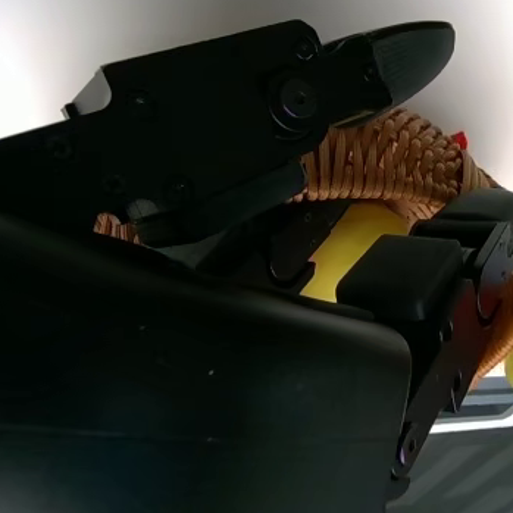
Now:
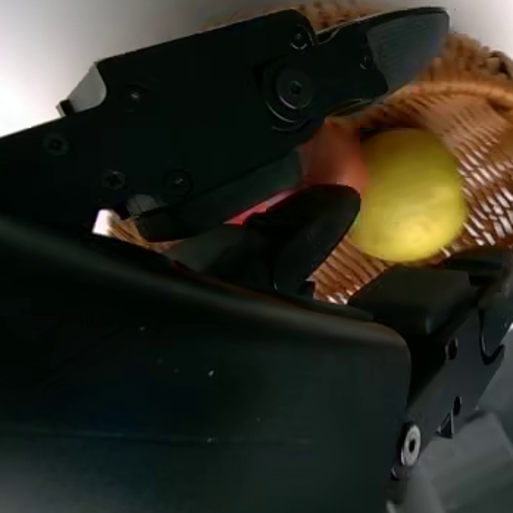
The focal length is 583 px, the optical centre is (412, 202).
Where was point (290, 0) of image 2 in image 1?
hidden
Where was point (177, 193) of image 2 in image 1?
on the gripper
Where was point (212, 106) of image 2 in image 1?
on the gripper
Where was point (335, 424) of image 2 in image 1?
on the gripper
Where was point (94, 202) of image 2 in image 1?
on the gripper
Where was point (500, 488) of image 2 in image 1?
out of view
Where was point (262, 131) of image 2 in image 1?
on the gripper
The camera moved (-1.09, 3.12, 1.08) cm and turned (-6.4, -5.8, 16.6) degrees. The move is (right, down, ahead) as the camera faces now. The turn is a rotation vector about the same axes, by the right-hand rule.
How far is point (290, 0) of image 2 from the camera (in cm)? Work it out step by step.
Same point in image 1: hidden, so can't triangulate
Depth by eye ≈ 21.9 cm
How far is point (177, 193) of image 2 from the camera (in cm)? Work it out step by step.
Same point in image 1: it moves with the camera, so can't triangulate
Depth by eye ≈ 8.2 cm
